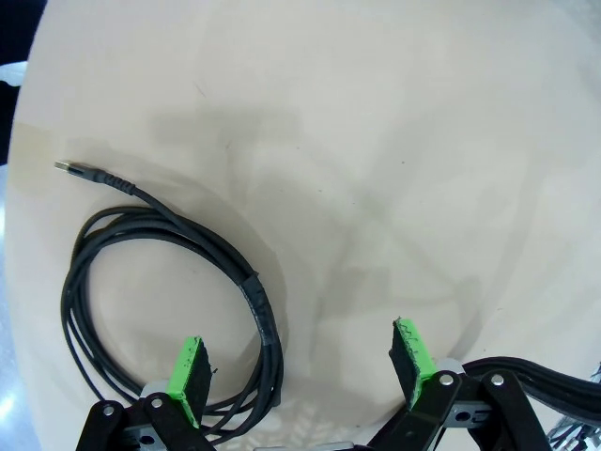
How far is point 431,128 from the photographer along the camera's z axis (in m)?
0.176

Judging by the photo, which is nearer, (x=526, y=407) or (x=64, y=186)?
(x=526, y=407)

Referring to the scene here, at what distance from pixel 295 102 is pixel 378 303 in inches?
5.13

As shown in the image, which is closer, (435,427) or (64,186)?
(435,427)

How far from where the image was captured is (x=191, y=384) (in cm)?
10.8

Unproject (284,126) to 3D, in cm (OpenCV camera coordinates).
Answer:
(-1.2, -6.1, 17.1)

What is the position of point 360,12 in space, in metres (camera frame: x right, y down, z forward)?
(0.029, -0.124, 0.152)

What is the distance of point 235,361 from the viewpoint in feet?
0.715

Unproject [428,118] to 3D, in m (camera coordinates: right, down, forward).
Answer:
(0.069, -0.070, 0.174)

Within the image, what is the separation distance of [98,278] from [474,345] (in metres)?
0.273

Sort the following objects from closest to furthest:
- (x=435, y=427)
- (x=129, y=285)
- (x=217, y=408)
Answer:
(x=435, y=427) < (x=129, y=285) < (x=217, y=408)

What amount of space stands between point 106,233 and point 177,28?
12.1cm

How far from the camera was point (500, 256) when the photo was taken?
20.6 centimetres

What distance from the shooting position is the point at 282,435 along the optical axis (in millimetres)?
247

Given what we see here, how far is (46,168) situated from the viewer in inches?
6.49

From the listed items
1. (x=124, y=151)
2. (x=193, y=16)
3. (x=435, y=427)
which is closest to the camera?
(x=435, y=427)

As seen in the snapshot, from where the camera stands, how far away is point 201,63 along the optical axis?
0.156 m

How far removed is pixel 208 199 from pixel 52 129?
114 millimetres

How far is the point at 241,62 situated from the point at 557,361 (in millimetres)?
360

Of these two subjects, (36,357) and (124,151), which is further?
(36,357)

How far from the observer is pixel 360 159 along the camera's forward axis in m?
0.180

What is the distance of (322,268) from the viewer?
0.653 ft

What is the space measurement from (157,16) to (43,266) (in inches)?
7.00
